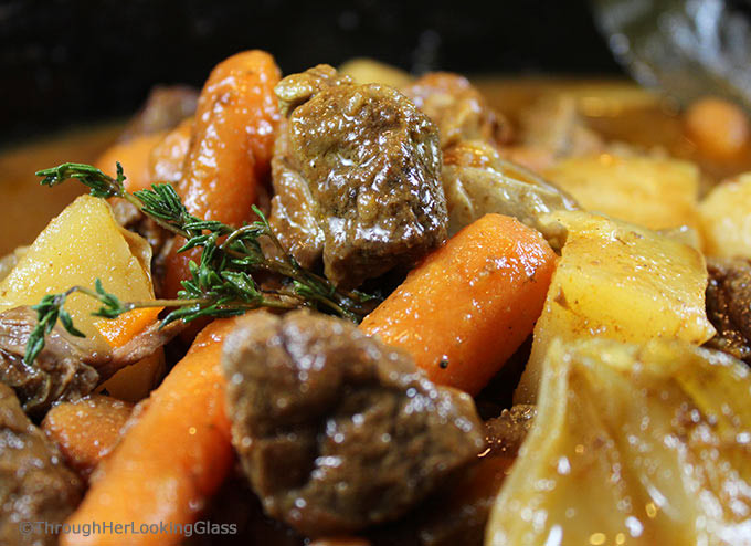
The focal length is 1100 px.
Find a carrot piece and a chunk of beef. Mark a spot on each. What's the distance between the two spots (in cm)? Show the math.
Carrot piece: pixel (229, 149), depth ≈ 20.8 cm
Chunk of beef: pixel (338, 422), depth ≈ 14.9 cm
Difference across the image ≈ 4.9 cm
Depth difference = 20.8 - 14.9 = 5.9 cm
Total distance = √(difference across the image² + depth difference²) = √(4.9² + 5.9²) = 7.7 cm
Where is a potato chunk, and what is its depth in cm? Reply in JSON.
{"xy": [619, 289], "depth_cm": 17.6}
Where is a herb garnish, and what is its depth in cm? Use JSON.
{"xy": [207, 275], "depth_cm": 17.4}
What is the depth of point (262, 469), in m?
0.15
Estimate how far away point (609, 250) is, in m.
0.18
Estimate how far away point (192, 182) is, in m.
0.21
